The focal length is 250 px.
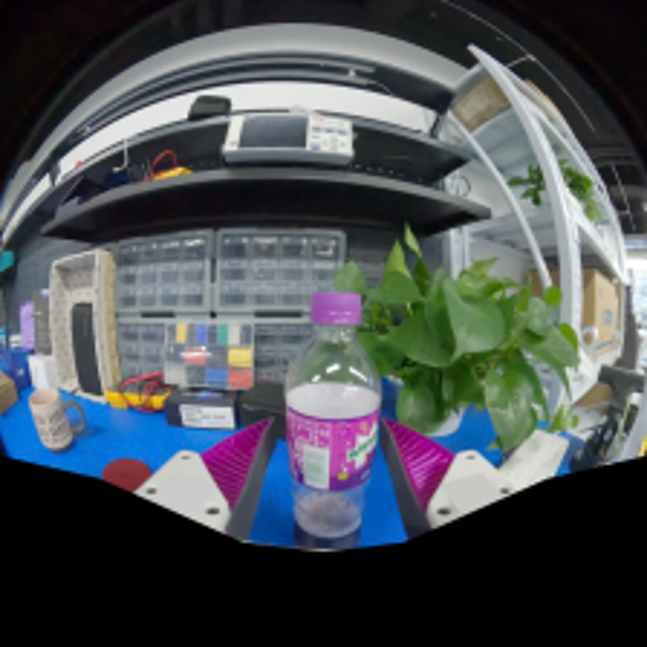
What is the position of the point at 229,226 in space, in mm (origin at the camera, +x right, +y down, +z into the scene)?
(-257, -259, 616)

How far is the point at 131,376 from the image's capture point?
469 mm

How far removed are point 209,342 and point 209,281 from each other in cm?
12.7

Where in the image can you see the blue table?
[102,440]

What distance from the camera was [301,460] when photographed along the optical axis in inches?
5.37

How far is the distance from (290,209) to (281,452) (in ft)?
1.683

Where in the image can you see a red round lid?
(125,472)

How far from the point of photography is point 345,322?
0.450ft

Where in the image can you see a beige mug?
(47, 411)

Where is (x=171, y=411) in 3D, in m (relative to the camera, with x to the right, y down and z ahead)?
(-0.275, 0.160, 0.374)

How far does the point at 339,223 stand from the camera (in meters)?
0.670

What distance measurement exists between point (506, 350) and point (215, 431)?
0.462m

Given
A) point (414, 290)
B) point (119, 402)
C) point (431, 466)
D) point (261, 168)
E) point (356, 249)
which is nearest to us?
point (431, 466)

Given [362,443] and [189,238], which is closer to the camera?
[362,443]

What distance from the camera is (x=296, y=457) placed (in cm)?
14.0

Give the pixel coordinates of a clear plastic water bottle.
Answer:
[333,391]

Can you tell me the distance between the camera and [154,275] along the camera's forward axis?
468mm

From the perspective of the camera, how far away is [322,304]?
0.453 feet

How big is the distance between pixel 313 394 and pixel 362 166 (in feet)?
2.445

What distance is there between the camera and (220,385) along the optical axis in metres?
0.444

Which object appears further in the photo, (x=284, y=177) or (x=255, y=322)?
(x=255, y=322)

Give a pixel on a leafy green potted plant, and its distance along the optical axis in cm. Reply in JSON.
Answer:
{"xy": [463, 333], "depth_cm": 15.8}
